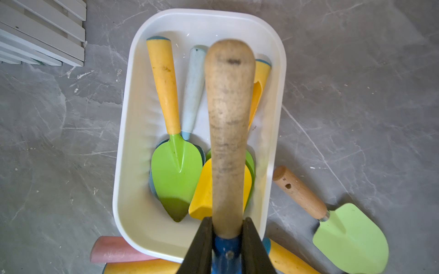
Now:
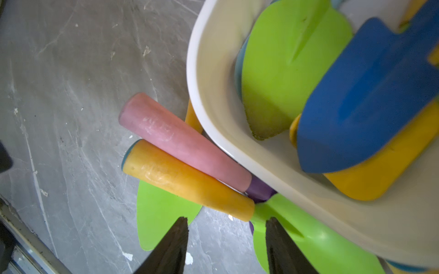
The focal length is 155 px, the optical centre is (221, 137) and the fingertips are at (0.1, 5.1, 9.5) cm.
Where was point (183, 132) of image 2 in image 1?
[129, 249]
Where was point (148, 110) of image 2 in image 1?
[105, 248]
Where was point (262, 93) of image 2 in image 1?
[171, 195]
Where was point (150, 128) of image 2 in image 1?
[110, 257]
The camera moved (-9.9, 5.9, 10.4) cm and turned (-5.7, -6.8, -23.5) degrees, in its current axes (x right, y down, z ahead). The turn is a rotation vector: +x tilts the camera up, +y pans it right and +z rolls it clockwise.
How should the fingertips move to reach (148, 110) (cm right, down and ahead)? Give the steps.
Same point in image 1: (105, 248)
Lens distortion: small, but non-square pixels can throw off triangulation
Depth by eye ≈ 10.3 cm
Right of the camera = (x − centre x) × depth / focal length = (148 − 221) × 10.3 / 155 = -4.9 cm
Down from the camera = (y − centre y) × depth / focal length = (110 − 137) × 10.3 / 155 = -1.8 cm
Offset = (right, down, depth) − fingertips = (-4.9, -1.8, 10.3) − (0.1, 5.1, 9.5) = (-5.0, -6.9, 0.8) cm
Between the fingers? no
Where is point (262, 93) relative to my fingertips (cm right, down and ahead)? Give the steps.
Same point in image 1: (171, 195)
Lens distortion: small
With the camera's turn undone = (171, 195) rotated by (5.7, 6.8, 23.5) degrees = (177, 157)
Parallax in x = 177 − 262 = -85 px
Pixels from centre = 177 − 221 = -44 px
Depth = (focal length × move right − pixels from centre × move ahead) / parallax = (155 × (-9.9) − (-44) × 10.4) / (-85) = (-1534.5 − (-457.6)) / (-85) = -1076.9 / (-85) = 12.7 cm
Right of the camera ≈ 3.3 cm
Down from the camera ≈ -3.3 cm
Offset = (right, down, depth) − fingertips = (3.3, -3.3, 12.7) − (0.1, 5.1, 9.5) = (3.2, -8.4, 3.2) cm
Between the fingers? no
